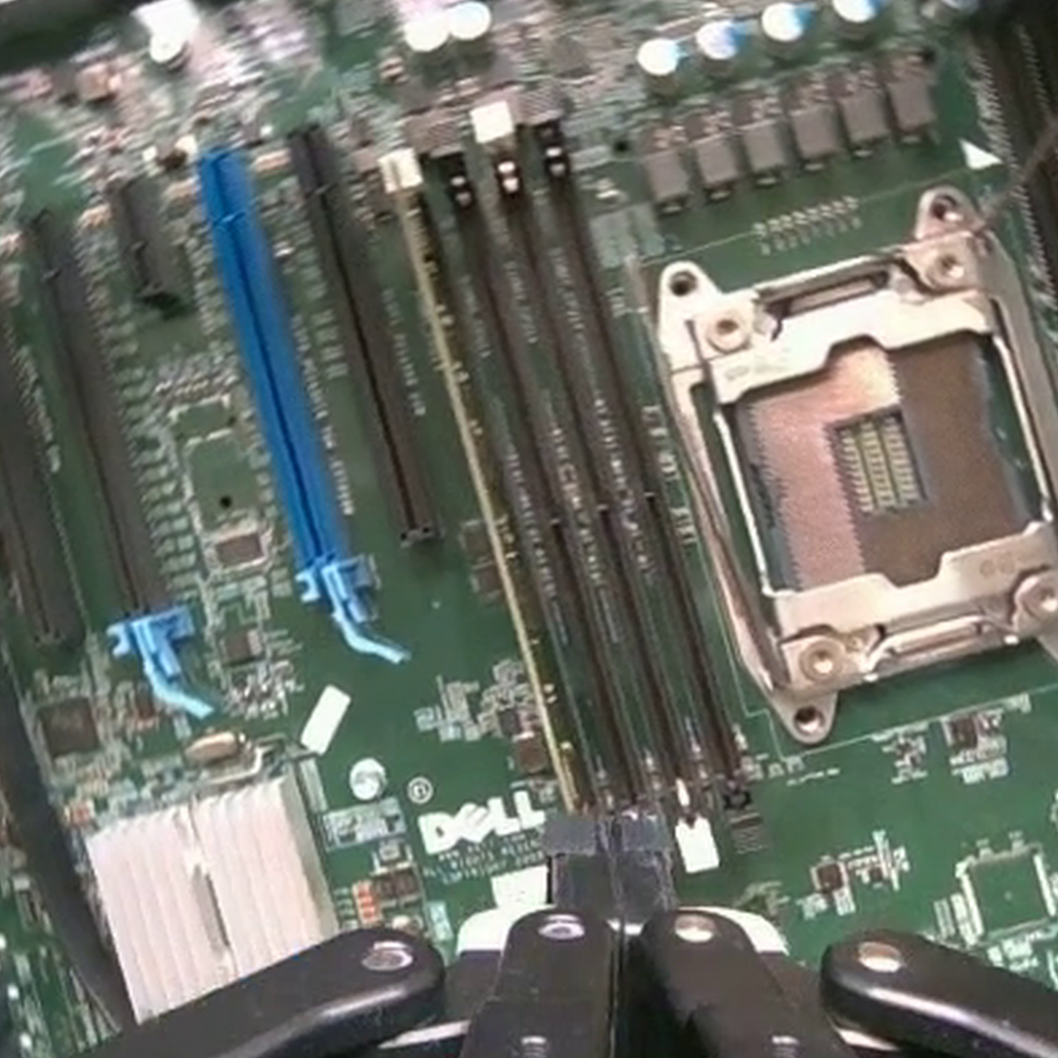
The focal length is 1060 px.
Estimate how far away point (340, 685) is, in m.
0.227
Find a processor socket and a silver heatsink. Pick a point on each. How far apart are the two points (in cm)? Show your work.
Processor socket: pixel (873, 432), depth ≈ 21.8 cm
Silver heatsink: pixel (214, 895), depth ≈ 21.9 cm
Difference in the image plane ≈ 16.7 cm
Depth difference = 21.9 - 21.8 = 0.1 cm
Distance = √(difference in the image plane² + depth difference²) = √(16.7² + 0.1²) = 16.7 cm
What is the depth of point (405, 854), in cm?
22.6
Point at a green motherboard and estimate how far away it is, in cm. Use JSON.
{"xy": [1016, 803], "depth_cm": 21.7}
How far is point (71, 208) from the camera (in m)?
0.233
